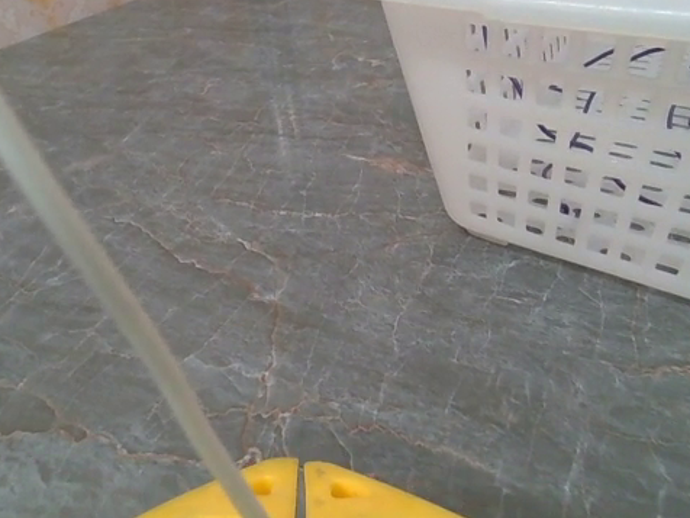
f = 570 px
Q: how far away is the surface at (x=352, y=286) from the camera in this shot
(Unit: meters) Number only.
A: 0.215
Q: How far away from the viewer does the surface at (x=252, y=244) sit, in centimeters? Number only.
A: 23.8
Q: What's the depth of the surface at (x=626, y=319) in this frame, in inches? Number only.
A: 7.7
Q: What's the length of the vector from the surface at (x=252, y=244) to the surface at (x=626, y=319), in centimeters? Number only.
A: 14.2
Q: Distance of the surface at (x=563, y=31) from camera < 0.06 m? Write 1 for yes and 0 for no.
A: 0
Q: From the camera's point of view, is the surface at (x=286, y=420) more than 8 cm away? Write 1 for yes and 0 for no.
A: 1
